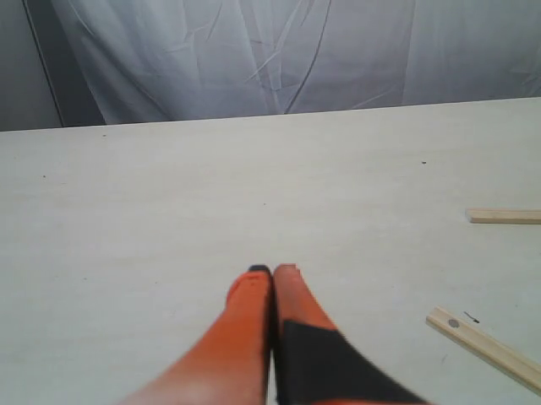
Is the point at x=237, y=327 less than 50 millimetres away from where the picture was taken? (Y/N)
N.
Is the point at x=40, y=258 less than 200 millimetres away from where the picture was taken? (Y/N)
N.
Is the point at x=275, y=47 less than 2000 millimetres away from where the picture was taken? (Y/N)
Y.
